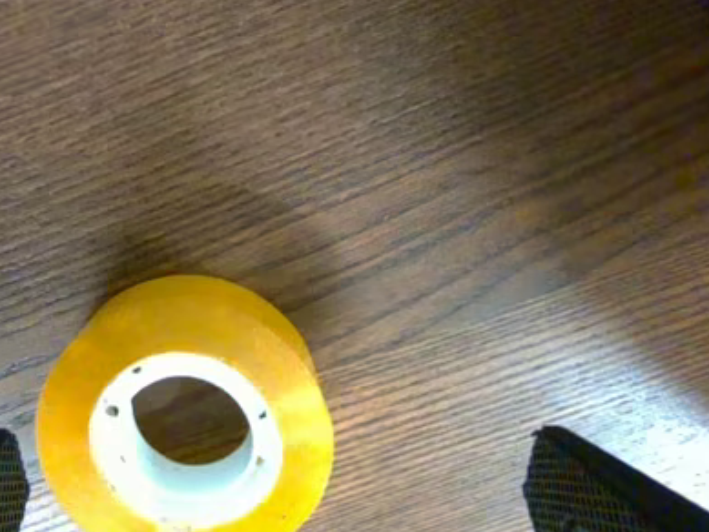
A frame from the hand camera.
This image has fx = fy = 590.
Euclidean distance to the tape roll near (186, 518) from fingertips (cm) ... 3.0
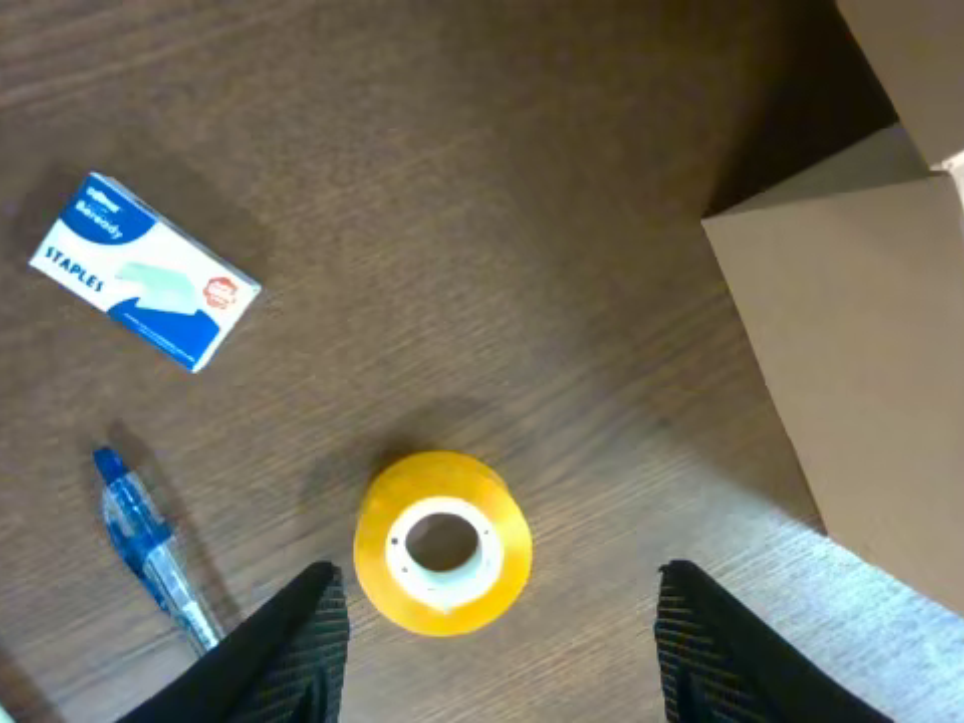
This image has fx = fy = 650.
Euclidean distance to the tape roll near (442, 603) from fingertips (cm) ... 11.7
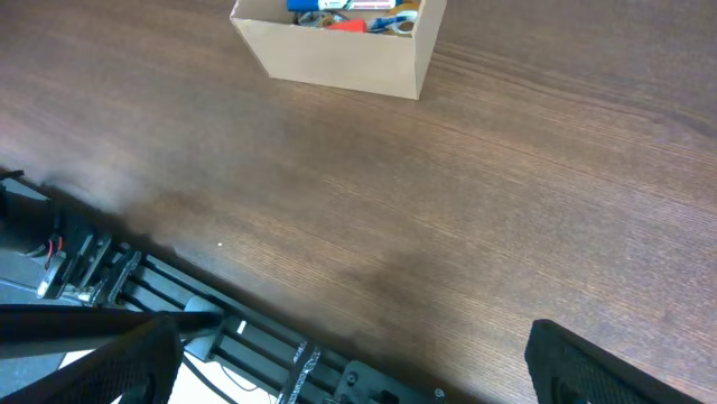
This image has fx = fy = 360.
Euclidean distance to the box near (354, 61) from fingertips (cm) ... 32.2
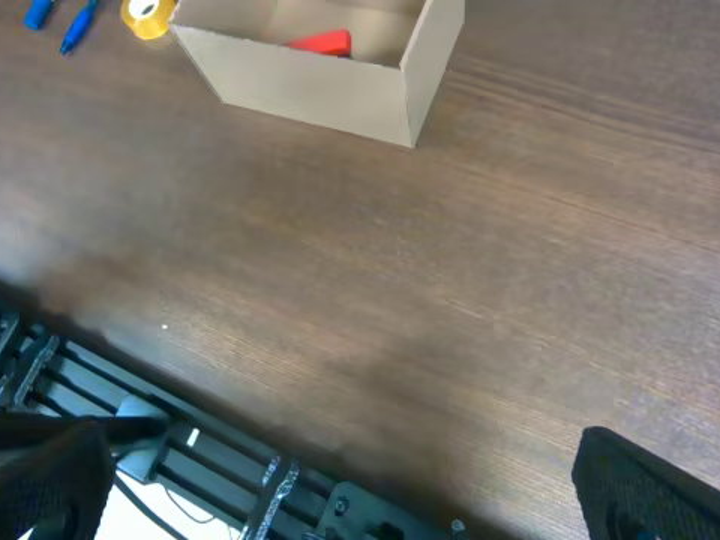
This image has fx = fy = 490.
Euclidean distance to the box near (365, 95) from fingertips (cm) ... 31.8
